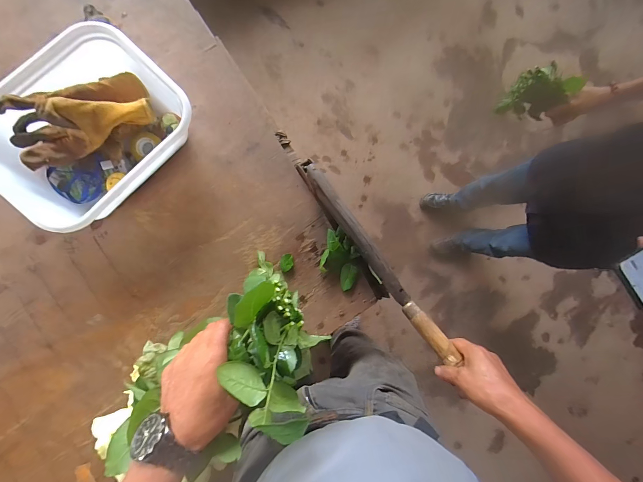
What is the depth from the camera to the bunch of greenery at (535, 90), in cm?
62.0
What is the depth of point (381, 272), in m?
0.52
